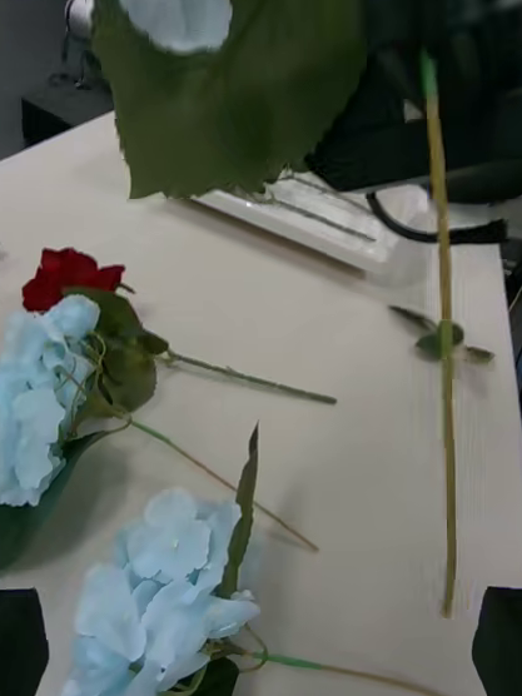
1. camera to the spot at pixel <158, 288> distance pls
That's 552 mm.
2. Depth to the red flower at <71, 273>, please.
I'd estimate 429 mm.
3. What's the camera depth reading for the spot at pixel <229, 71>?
158 mm or so.
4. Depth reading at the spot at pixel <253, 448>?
Somewhere near 307 mm.
